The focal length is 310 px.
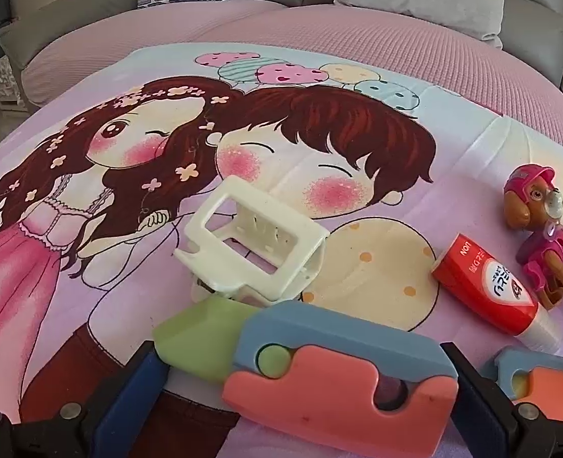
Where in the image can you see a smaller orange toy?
(548, 379)

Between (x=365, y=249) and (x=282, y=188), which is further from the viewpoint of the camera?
(x=282, y=188)

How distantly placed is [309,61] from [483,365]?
0.997 feet

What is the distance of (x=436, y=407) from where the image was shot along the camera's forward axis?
72 mm

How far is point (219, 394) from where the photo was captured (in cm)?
9.8

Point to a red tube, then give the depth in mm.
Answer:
[487, 287], 108 mm

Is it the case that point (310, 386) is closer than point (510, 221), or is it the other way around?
point (310, 386)

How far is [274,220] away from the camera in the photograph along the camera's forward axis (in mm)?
118

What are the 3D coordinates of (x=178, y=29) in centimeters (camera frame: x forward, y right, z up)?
(53.1, -21.6, 41.7)

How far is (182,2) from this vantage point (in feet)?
2.387

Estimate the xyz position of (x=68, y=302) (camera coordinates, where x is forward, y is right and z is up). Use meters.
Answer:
(0.118, -0.100, -0.031)

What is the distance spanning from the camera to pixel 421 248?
0.139 m

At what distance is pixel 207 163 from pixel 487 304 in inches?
6.30

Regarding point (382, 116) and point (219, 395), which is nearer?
point (219, 395)

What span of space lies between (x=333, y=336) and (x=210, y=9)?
0.816 m

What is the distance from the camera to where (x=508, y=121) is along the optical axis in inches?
9.46

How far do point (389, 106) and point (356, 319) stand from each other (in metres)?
0.191

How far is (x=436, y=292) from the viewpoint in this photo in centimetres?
12.5

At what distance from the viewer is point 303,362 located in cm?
8.3
